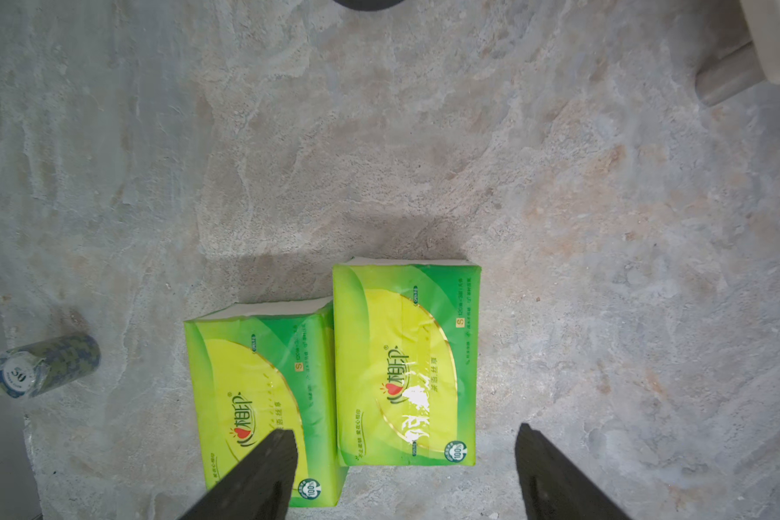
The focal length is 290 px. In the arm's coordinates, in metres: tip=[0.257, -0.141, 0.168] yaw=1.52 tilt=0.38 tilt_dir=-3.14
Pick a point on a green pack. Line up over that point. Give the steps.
Green pack: at (259, 347)
Spot straight below the gripper: (410, 346)
Gap right in the picture ≈ -0.098 m
Gap up in the picture ≈ -0.001 m
Picture right, in the arm's axes = (cos(yaw), sin(yaw)) = (cos(1.52), sin(1.52)) = (0.051, 0.999)
Picture up, in the arm's axes = (-sin(yaw), cos(yaw)) = (-0.999, 0.051)
Move = gap right × picture right + gap up × picture up = -0.098 × (0.051, 0.999) + (-0.001) × (-0.999, 0.051) = (-0.004, -0.098) m
New position = tip + move = (0.257, -0.141) + (-0.004, -0.098) = (0.253, -0.239) m
Distance to move = √((-0.004)² + (-0.098)²) = 0.098 m
Lined up already (within 0.02 m)? 0.098 ≥ 0.02, so no
